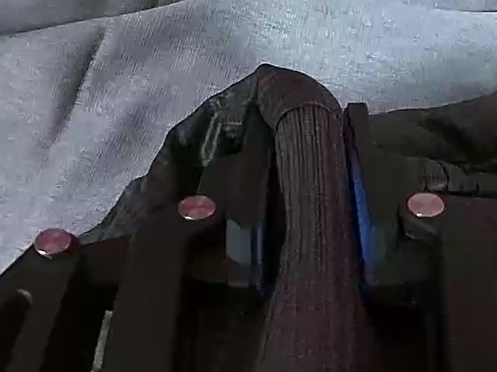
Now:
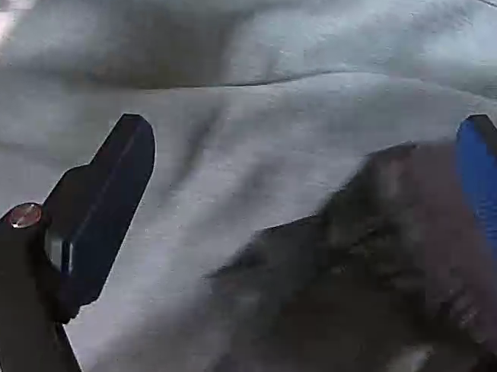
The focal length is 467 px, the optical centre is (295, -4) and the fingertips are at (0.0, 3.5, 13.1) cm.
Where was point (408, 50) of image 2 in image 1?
out of view
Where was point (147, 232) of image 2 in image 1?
[21, 191]
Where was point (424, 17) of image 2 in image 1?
out of view
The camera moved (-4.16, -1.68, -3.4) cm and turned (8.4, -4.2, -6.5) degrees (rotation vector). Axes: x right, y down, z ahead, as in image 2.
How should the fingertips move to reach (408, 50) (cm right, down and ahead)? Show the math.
Same point in image 1: out of view, so can't triangulate
Depth ≈ 27.2 cm
Right of the camera ≈ 6.7 cm
Down from the camera ≈ 3.3 cm
Offset = (right, down, depth) - fingertips = (6.7, 3.3, 27.2) - (0.0, 3.5, 13.1) = (6.7, -0.2, 14.1) cm
Between the fingers? no
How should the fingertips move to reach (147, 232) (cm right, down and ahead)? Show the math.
Same point in image 1: (21, 191)
Lens distortion: too large to triangulate
Depth ≈ 17.9 cm
Right of the camera ≈ -6.5 cm
Down from the camera ≈ 10.4 cm
Offset = (right, down, depth) - fingertips = (-6.5, 10.4, 17.9) - (0.0, 3.5, 13.1) = (-6.5, 6.9, 4.8) cm
Between the fingers? no
